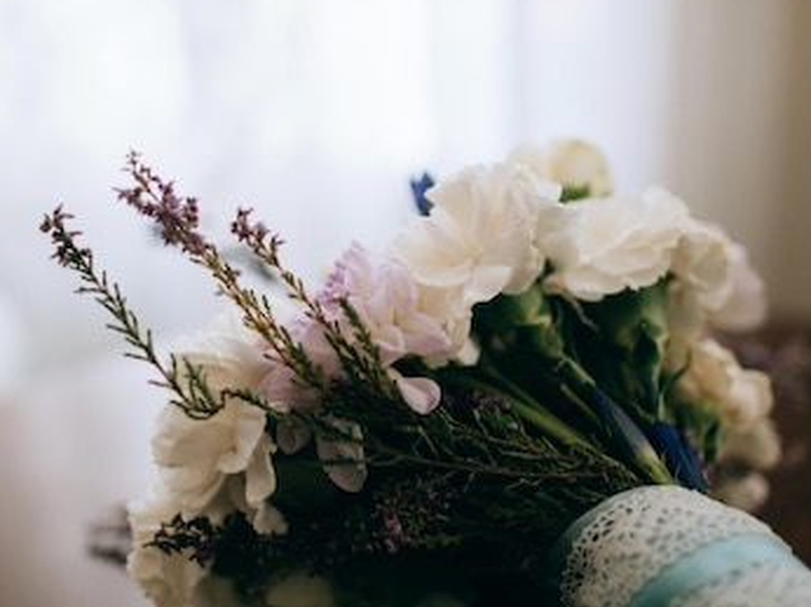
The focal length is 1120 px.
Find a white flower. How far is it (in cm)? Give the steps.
Position in the image: (221, 439)
Opposite edges: (219, 521), (226, 312)
Size in pixels = sqrt((226 - 219)**2 + (521 - 312)**2) = 209 px
Physical size ~ 6.8 cm
Distance = focal length * physical size / size in pixels = 1120 * 6.8 / 209 = 36.4 cm
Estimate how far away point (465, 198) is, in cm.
37.9
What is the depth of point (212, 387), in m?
0.361
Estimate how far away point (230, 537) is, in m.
0.379
